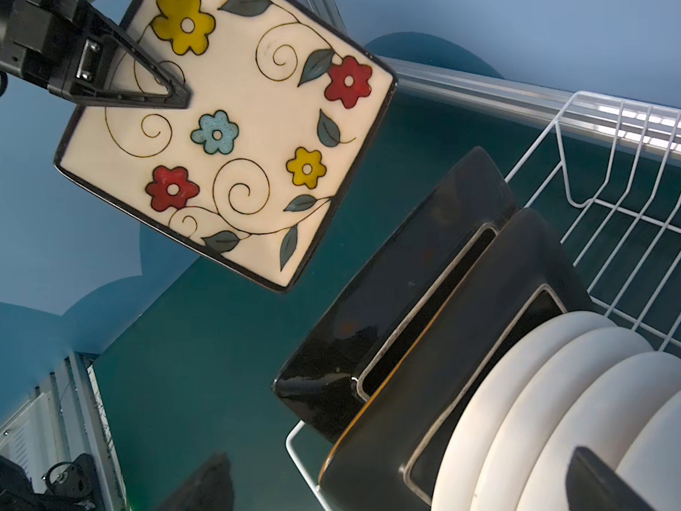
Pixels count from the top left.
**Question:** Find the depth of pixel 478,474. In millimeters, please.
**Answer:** 192 mm

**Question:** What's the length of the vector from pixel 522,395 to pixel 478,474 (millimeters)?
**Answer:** 46 mm

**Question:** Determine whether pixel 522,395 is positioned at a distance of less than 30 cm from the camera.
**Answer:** yep

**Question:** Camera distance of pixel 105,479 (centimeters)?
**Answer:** 54.5 cm

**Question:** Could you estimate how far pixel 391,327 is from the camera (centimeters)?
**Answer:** 24.2 cm

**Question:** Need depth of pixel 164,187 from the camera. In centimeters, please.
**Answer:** 33.3 cm

